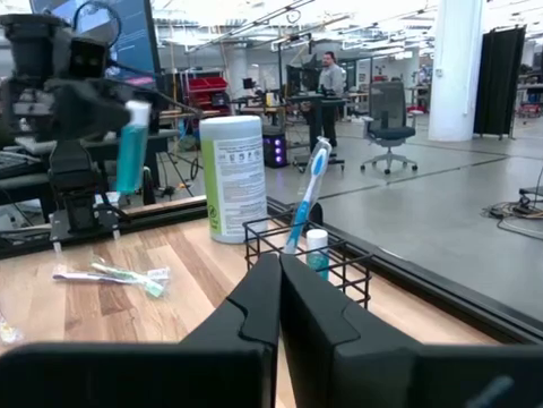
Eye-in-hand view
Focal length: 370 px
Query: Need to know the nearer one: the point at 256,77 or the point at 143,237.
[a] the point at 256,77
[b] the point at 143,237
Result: b
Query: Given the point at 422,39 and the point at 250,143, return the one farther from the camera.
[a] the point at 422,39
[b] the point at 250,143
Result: a
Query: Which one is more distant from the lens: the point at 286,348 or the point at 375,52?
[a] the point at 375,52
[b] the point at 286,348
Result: a
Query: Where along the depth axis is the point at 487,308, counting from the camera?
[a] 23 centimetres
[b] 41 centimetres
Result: b
